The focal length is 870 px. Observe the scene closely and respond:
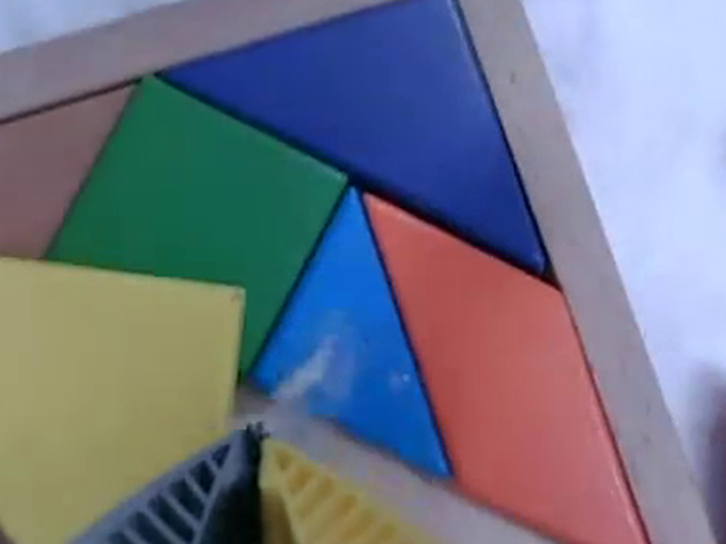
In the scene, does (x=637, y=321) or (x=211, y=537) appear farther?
(x=637, y=321)

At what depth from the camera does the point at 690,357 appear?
5.41 inches

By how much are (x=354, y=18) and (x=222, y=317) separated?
0.151 feet

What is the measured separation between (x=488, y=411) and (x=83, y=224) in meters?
0.062

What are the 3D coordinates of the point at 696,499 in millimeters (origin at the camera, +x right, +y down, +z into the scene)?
(47, 32, 128)

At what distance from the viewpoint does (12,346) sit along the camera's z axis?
4.74 inches

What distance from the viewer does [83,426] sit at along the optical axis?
0.122 m

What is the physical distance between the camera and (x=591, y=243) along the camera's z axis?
12.7 centimetres

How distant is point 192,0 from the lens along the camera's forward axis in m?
0.122

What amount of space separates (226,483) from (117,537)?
0.017 m

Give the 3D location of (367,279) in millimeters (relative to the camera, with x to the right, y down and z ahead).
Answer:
(1, 1, 120)

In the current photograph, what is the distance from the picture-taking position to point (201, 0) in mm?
122

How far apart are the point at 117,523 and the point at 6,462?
0.030 m

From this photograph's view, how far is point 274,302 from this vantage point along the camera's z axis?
4.70 inches

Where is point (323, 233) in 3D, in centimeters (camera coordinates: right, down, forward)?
(-0.5, -0.5, 12.0)

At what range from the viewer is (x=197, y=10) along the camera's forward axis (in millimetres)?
122

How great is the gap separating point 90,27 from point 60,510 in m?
0.069

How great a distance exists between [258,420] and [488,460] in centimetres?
3.3

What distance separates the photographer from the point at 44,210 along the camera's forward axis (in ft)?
0.390

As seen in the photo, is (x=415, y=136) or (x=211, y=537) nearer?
(x=211, y=537)
